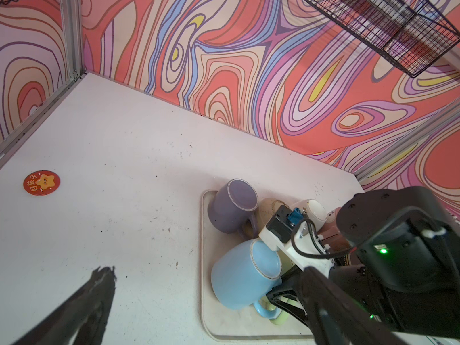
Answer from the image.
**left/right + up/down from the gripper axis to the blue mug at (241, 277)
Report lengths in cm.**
5.2cm to the right, 17.9cm down

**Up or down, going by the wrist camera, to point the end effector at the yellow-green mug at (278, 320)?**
Down

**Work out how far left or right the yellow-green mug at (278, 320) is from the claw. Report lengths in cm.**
12.9cm to the right

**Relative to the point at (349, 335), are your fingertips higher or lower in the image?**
Higher

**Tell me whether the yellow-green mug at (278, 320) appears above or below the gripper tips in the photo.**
Below

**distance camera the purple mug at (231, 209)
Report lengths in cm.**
38.0cm

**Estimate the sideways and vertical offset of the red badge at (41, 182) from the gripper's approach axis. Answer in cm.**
29.0cm to the left, 8.5cm down

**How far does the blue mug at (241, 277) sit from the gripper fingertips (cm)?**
22.6cm

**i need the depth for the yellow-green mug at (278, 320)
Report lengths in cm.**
34.5cm

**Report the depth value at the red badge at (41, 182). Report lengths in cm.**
33.9cm

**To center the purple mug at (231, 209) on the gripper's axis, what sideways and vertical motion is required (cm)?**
5.1cm to the right, 14.8cm down

